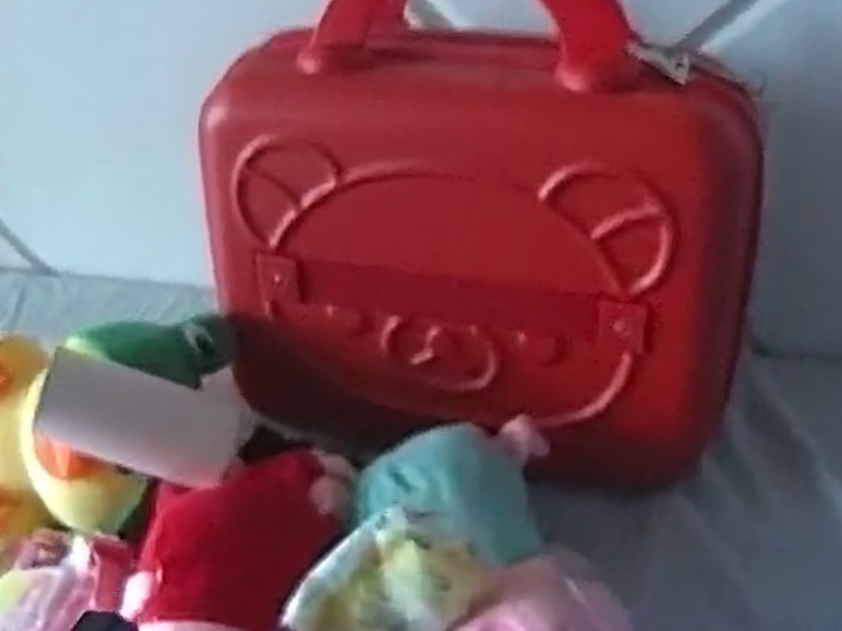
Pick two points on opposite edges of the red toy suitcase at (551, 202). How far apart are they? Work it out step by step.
Real span ~ 28.9 cm
Opposite edges: (200, 138), (754, 239)
Apparent span = sqrt((754 - 200)**2 + (239 - 138)**2) = 563 px
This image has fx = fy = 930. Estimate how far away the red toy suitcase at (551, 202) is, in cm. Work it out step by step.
Depth = focal length * real span / apparent span = 930 * 28.9 / 563 = 47.7 cm
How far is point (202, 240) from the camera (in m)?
0.723
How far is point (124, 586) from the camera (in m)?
0.405
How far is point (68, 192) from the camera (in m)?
0.722
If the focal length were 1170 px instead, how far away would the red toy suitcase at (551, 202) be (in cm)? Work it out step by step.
Depth = focal length * real span / apparent span = 1170 * 28.9 / 563 = 60.1 cm
